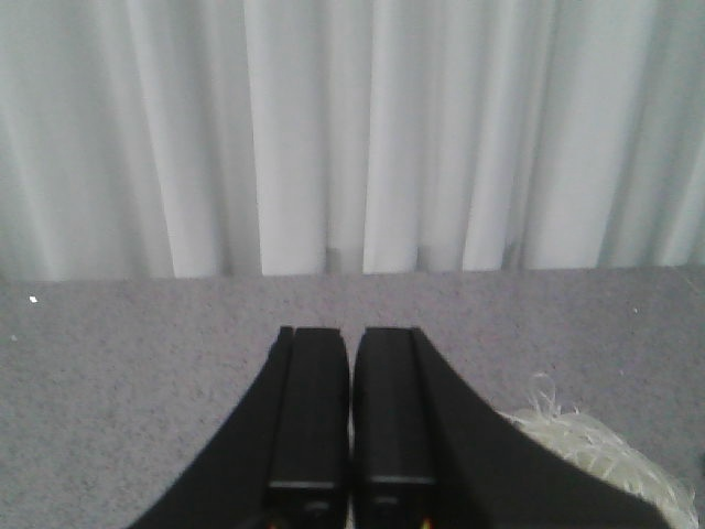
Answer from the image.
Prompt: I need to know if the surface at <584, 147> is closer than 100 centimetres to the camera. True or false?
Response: True.

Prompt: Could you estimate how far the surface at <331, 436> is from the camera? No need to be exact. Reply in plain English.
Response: Roughly 8 centimetres from the viewpoint.

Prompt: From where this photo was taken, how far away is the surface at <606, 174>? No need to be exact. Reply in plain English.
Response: Close to 66 centimetres.

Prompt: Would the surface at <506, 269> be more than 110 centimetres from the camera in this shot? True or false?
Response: False.

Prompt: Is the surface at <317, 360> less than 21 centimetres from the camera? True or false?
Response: True.

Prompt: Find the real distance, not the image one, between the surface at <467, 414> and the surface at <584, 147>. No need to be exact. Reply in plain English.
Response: My estimate is 64 centimetres.

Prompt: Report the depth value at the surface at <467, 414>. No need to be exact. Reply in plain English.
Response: The surface at <467, 414> sits about 8 centimetres away.

